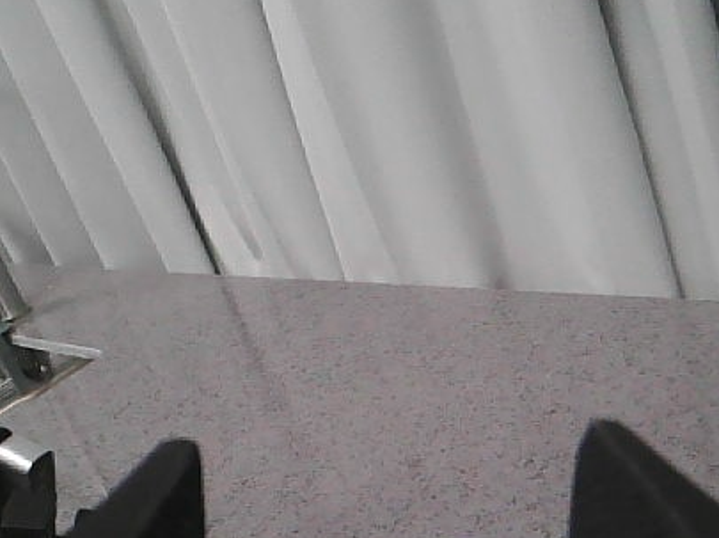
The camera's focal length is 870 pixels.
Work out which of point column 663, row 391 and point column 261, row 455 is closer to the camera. point column 663, row 391
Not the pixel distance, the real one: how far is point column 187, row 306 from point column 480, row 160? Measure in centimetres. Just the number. 41.6
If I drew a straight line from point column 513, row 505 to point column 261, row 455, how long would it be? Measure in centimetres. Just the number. 22.0
